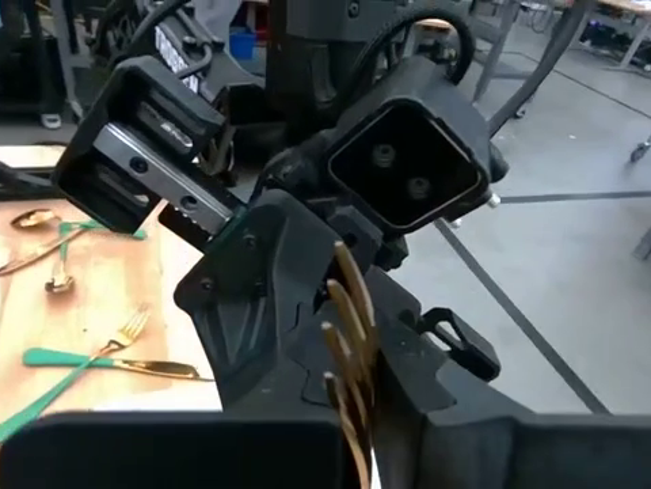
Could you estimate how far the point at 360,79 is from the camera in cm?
20.6

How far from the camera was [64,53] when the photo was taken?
2446mm

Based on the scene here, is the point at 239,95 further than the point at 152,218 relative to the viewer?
No

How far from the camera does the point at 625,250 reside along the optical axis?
2593mm

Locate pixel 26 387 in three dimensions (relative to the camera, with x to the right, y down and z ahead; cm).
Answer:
(-32.0, 15.3, 45.1)

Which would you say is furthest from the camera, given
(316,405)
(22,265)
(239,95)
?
(22,265)

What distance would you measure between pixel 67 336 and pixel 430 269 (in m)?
1.831

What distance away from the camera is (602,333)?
6.509ft

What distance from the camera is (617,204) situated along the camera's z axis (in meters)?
3.058

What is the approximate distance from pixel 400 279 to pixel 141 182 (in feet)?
6.393

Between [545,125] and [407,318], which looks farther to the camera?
[545,125]

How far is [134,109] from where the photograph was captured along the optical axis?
15.1 centimetres

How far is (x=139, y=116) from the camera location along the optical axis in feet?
0.501

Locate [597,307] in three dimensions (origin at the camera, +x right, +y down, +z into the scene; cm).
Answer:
(129.2, 30.1, 212.7)

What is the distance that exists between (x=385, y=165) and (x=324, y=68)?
0.069 metres

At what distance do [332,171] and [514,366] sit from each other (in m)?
1.808

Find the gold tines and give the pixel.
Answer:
(347,309)

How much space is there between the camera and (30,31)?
7.506 ft
